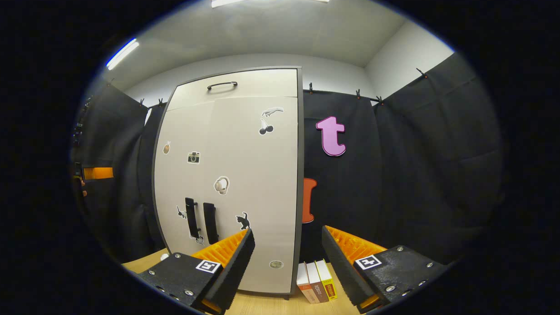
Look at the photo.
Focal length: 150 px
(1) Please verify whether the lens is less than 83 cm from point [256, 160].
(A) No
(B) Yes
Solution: B
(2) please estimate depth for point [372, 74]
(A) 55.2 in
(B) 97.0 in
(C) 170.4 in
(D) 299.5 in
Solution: A
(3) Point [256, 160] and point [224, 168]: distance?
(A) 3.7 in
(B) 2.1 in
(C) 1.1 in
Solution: A
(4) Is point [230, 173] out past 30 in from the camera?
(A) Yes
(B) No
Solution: B
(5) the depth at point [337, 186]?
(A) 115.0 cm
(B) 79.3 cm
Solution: B
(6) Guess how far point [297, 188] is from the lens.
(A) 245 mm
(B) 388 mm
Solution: B
